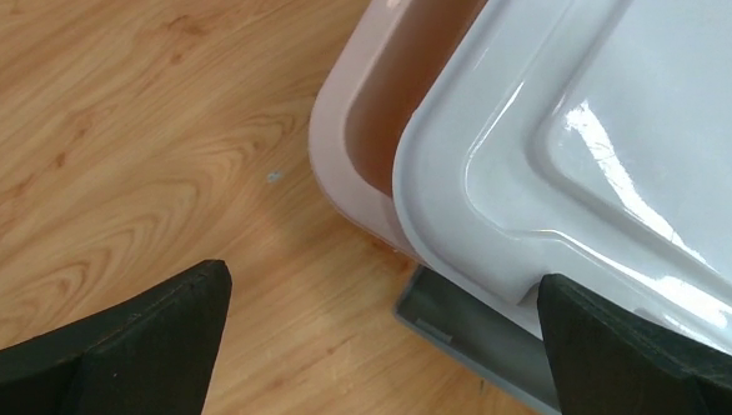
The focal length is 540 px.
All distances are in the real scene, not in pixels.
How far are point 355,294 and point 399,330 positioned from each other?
1.29 inches

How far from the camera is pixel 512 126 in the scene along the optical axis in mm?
148

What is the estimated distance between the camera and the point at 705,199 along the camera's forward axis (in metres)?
0.147

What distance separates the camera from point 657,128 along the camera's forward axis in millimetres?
147

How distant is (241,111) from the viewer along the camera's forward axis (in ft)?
1.069

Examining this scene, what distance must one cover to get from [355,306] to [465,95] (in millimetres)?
192

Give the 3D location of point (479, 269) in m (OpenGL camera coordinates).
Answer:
(0.032, -0.017, -0.149)

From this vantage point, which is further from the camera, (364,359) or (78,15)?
(78,15)

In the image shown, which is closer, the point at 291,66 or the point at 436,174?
the point at 436,174

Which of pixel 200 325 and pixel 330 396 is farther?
pixel 330 396

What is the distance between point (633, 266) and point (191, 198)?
25.5cm

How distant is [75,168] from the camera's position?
337 millimetres

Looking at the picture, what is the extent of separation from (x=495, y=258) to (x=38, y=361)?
109 mm

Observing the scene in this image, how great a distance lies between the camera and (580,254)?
0.148 meters

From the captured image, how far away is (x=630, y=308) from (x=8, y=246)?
1.163 feet

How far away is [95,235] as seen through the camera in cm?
33.5

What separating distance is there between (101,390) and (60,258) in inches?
11.43

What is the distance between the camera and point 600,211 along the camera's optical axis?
0.486ft

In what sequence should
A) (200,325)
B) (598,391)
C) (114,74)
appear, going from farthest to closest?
1. (114,74)
2. (200,325)
3. (598,391)

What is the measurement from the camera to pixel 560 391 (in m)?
0.130

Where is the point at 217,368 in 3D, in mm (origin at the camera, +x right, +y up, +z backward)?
(-88, -96, -324)

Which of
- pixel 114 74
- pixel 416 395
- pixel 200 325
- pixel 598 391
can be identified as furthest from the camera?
pixel 114 74

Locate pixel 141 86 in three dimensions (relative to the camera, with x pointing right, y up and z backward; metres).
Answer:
(-0.137, 0.074, -0.334)
